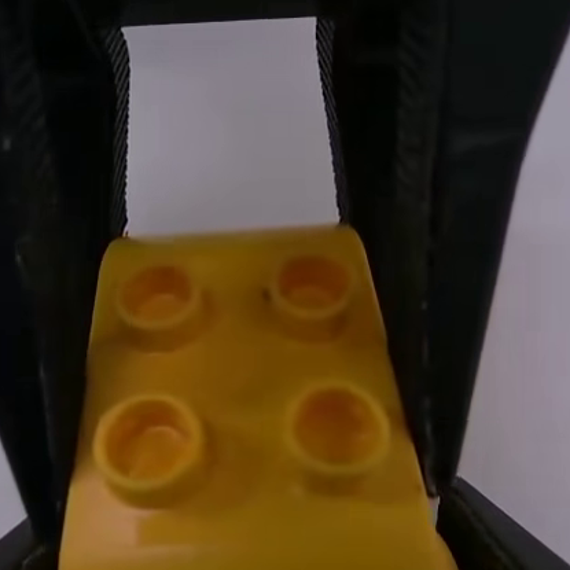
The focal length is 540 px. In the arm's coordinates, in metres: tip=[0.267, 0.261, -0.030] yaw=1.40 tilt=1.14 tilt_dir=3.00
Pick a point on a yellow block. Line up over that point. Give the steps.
Yellow block: pixel (249, 502)
Spot straight below the gripper: (268, 514)
Offset right in the image ~ 0.001 m
Offset up in the image ~ -0.014 m (measured parallel to the ground, though from here the point appears above the landing spot)
Image right, in the arm's axes = (cos(yaw), sin(yaw)) = (cos(1.40), sin(1.40)) = (0.170, 0.985)
Image up, in the arm's axes = (-sin(yaw), cos(yaw)) = (-0.985, 0.170)
Move = offset right * image right + offset up * image up = 0.001 * (0.170, 0.985) + (-0.014) * (-0.985, 0.170) = (0.014, -0.001) m
New position = tip + move = (0.267, 0.261) + (0.014, -0.001) = (0.281, 0.260) m
Distance to move = sqrt(0.014**2 + (-0.001)**2) = 0.014 m
Already lined up (within 0.02 m)? 0.014 < 0.02, so yes
